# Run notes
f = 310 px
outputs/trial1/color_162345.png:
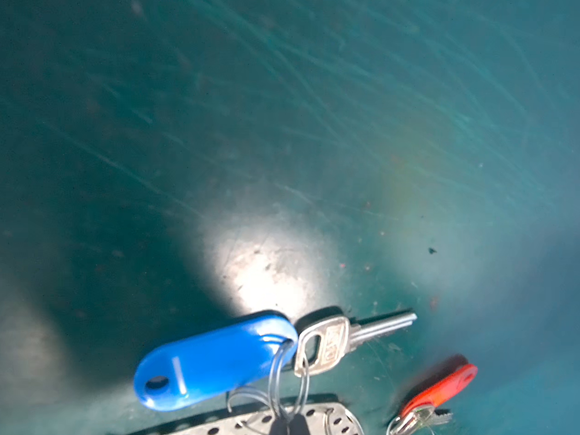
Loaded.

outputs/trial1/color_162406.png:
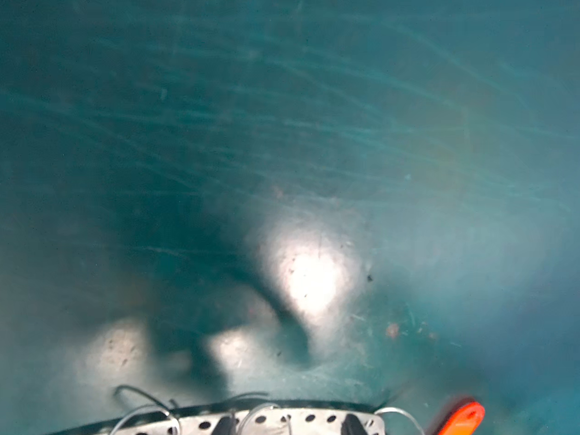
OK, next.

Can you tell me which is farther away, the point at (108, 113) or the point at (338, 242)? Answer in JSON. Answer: {"value": "point at (338, 242)"}
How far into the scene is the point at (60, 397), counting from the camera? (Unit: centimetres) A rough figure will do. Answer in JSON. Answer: {"value_cm": 8}
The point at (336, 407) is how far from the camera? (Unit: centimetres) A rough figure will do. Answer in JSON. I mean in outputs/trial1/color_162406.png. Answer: {"value_cm": 11}
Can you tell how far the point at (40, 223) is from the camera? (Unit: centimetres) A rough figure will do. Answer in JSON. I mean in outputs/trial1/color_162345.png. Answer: {"value_cm": 6}
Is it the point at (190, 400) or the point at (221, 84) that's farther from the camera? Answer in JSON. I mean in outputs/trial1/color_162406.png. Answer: {"value": "point at (190, 400)"}
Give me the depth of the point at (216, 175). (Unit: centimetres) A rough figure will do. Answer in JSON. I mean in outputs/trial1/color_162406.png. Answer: {"value_cm": 7}
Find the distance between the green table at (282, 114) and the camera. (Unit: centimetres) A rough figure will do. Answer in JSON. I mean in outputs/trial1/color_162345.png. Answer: {"value_cm": 7}
